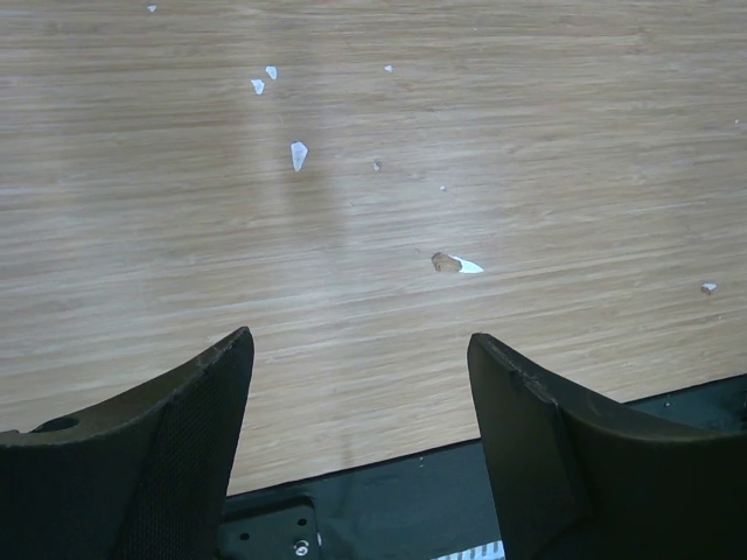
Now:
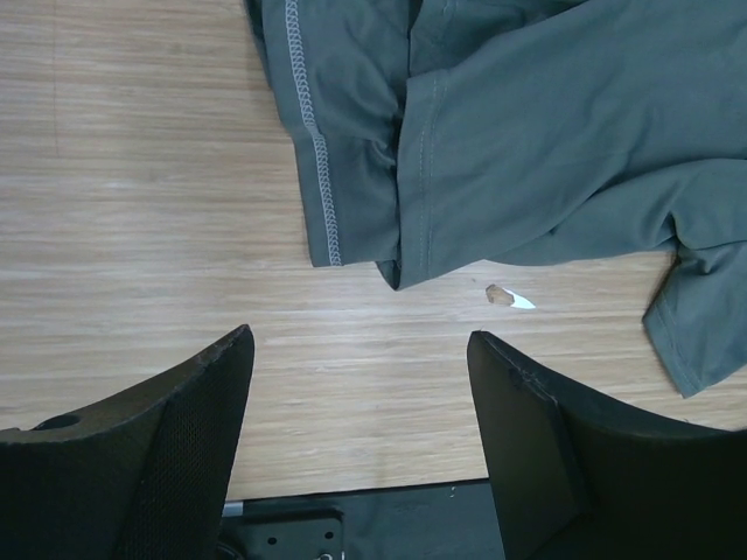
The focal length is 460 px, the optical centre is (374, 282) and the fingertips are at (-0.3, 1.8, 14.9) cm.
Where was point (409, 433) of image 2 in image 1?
[371, 411]
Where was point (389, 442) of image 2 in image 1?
[352, 423]
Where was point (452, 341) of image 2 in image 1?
[403, 314]
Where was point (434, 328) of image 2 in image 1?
[384, 304]
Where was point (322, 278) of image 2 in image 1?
[259, 266]
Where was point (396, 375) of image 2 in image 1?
[350, 356]
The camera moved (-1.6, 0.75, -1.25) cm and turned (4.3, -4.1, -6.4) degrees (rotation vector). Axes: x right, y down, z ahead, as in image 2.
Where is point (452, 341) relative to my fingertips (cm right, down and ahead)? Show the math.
Same point in image 1: (403, 314)
Lens distortion: small
Corrected for the turn = (403, 314) rotated by (-4.3, 4.1, 6.4) degrees = (431, 354)
Shift in x = 431 - 452 = -21 px
Pixels from centre = 431 - 374 = 57 px
Depth = (focal length * move right - pixels from centre * move ahead) / shift = (460 * (-1.6) - 57 * (-1.25)) / (-21) = (-736 - (-71.25)) / (-21) = -664.75 / (-21) = 31.7 cm
Right of the camera = (x - centre x) * depth / focal length = (452 - 374) * 31.7 / 460 = 5.4 cm
Down from the camera = (y - centre y) * depth / focal length = (341 - 282) * 31.7 / 460 = 4.1 cm
Offset = (right, down, depth) - fingertips = (5.4, 4.1, 31.7) - (-0.3, 1.8, 14.9) = (5.7, 2.3, 16.8) cm
Between the fingers? no
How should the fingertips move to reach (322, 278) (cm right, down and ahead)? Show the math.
Same point in image 1: (259, 266)
Lens distortion: small
Corrected for the turn = (259, 266) rotated by (-4.3, 4.1, 6.4) degrees = (294, 290)
Shift in x = 294 - 322 = -28 px
Pixels from centre = 294 - 374 = -80 px
Depth = (focal length * move right - pixels from centre * move ahead) / shift = (460 * (-1.6) - (-80) * (-1.25)) / (-28) = (-736 - 100) / (-28) = -836 / (-28) = 29.9 cm
Right of the camera = (x - centre x) * depth / focal length = (322 - 374) * 29.9 / 460 = -3.4 cm
Down from the camera = (y - centre y) * depth / focal length = (278 - 282) * 29.9 / 460 = -0.3 cm
Offset = (right, down, depth) - fingertips = (-3.4, -0.3, 29.9) - (-0.3, 1.8, 14.9) = (-3.1, -2.1, 15.0) cm
Between the fingers? no
